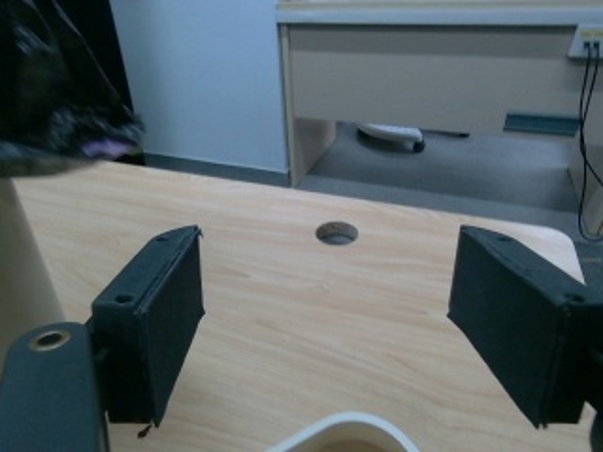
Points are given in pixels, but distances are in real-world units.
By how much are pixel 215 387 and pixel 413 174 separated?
5.501 ft

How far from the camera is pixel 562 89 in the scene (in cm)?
123.2

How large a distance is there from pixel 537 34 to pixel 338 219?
1076 millimetres

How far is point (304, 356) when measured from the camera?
1.093 ft

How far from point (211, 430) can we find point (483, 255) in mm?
259

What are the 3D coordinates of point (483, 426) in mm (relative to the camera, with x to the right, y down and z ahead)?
(124, 137, 279)

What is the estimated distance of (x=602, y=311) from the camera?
0.215ft

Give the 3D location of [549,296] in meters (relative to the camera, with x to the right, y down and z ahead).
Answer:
(0.041, 0.012, 0.069)

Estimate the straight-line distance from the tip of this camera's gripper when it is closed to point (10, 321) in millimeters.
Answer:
171

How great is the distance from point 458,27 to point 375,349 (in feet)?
4.023

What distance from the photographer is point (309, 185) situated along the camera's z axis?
181.3 cm

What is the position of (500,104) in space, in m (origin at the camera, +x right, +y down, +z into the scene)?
(0.639, -0.392, 1.325)

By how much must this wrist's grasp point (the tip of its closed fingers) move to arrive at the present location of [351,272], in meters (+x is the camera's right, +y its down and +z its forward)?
(0.044, 0.040, 0.306)

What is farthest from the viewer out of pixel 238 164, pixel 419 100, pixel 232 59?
pixel 238 164

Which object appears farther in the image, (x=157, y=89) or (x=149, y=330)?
(x=157, y=89)

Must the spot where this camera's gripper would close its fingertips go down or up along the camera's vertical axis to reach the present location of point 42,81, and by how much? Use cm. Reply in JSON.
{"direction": "up", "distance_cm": 5.5}

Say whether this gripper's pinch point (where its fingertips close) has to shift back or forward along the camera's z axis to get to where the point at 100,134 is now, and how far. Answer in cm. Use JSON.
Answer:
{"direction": "forward", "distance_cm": 5.1}

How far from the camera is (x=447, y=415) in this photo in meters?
0.287

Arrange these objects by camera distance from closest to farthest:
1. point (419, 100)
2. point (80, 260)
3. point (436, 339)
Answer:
1. point (436, 339)
2. point (80, 260)
3. point (419, 100)

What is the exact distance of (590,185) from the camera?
1420 mm

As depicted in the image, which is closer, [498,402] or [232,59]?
[498,402]

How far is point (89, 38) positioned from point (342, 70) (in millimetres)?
931

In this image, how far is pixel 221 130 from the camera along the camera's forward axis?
1784 millimetres

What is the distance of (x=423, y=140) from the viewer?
2103 millimetres

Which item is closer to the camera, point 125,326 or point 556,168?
point 125,326

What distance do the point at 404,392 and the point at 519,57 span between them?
1259mm

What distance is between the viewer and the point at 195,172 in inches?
76.70
